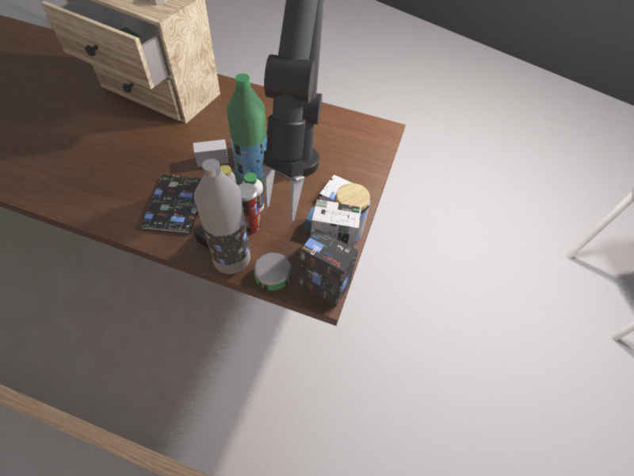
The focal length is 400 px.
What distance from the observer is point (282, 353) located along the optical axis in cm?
148.5

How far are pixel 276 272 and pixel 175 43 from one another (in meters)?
0.665

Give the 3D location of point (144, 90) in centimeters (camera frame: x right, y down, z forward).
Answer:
(-51.0, -43.7, 118.5)

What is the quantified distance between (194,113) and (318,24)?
56.3 centimetres

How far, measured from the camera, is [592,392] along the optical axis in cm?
146.7

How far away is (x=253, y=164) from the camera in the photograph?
3.318 feet

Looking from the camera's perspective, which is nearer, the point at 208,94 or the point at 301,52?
the point at 301,52

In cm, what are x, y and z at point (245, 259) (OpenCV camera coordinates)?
(-16.5, 4.8, 92.3)

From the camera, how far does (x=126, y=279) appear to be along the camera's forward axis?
162.1 centimetres

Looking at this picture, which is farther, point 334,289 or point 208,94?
point 208,94

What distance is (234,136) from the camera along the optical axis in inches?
37.39

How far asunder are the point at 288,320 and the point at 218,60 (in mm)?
1800

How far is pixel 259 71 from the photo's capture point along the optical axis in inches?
97.79

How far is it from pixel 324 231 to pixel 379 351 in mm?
821

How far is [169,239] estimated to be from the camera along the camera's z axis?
983mm

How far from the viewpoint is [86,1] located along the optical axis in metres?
1.116

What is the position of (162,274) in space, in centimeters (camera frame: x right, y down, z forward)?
(-63.2, 14.8, 164.4)

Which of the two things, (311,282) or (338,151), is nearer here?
(311,282)

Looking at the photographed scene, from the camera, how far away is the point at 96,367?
1.418m

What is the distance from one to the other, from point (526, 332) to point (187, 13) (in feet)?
5.263

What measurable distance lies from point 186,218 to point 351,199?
1.378ft

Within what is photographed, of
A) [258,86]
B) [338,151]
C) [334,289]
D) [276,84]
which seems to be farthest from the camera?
[258,86]

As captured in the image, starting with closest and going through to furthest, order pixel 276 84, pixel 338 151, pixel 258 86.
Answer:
1. pixel 276 84
2. pixel 338 151
3. pixel 258 86
